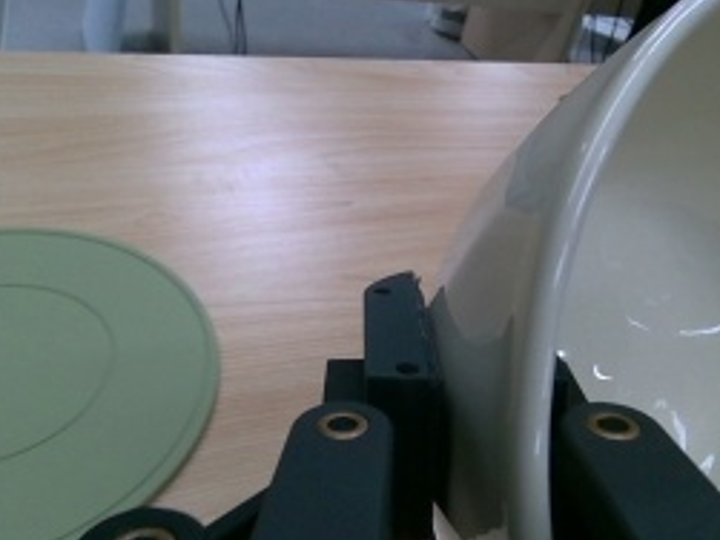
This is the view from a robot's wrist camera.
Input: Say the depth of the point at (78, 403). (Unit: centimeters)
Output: About 21.6 cm
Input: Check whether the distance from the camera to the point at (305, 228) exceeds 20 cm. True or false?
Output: True
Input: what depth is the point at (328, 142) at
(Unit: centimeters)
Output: About 38.7 cm
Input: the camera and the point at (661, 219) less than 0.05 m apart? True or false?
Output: False
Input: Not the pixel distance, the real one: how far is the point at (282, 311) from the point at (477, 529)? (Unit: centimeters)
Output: About 20.6 cm
